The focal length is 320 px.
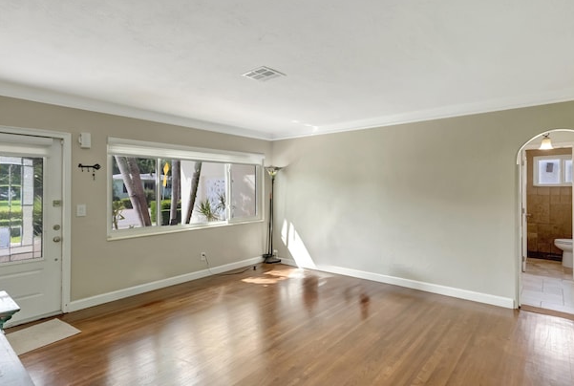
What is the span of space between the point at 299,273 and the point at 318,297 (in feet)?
4.07

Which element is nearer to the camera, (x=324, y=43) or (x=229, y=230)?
(x=324, y=43)

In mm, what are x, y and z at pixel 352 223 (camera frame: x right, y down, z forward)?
(1053, 482, 5178)

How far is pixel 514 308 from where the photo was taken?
3.78 m

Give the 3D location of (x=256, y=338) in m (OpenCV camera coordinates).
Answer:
(-0.29, 1.37, 3.05)

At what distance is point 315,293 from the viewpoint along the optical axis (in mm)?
4361

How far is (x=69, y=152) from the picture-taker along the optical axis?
371cm

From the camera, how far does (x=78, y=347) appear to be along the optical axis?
287 centimetres

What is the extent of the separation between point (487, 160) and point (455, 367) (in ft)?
8.40

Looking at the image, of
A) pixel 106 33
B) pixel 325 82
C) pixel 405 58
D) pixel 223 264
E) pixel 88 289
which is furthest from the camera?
pixel 223 264

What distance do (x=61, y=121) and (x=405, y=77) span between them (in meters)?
3.74

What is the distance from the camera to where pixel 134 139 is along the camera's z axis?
4269mm

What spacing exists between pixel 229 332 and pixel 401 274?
268cm

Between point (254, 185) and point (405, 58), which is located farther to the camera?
point (254, 185)

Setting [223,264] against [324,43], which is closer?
[324,43]

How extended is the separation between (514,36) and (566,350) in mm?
2649

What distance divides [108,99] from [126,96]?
1.07 ft

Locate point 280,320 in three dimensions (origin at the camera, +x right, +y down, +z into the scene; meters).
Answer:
(-0.07, 1.37, 3.47)

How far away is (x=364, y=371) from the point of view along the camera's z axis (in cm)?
250

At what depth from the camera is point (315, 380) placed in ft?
7.81

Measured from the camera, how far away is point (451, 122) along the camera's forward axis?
4.24 metres

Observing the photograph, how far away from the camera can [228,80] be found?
126 inches

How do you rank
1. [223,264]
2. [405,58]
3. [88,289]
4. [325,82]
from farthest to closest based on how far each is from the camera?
[223,264] > [88,289] > [325,82] > [405,58]
